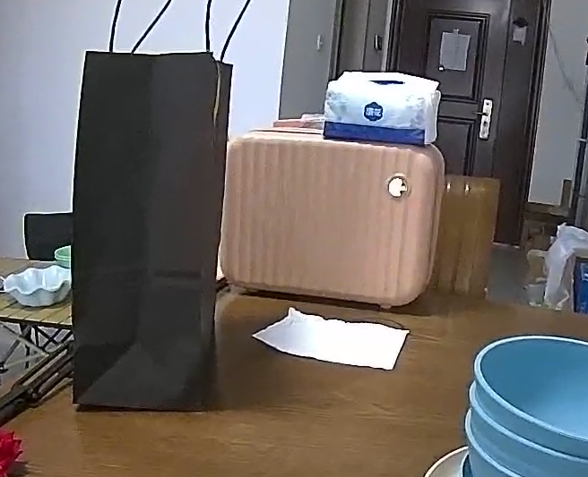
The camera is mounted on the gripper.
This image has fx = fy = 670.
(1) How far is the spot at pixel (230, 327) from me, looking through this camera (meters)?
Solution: 0.867 m.
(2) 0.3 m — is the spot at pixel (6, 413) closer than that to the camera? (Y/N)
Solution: N.
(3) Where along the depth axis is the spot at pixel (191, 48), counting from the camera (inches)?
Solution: 127.7 in.
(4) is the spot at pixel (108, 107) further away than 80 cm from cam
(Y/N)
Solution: N.
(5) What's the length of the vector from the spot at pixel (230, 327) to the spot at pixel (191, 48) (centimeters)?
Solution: 264.6 cm.
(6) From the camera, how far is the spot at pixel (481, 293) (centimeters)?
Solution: 117.1 cm.
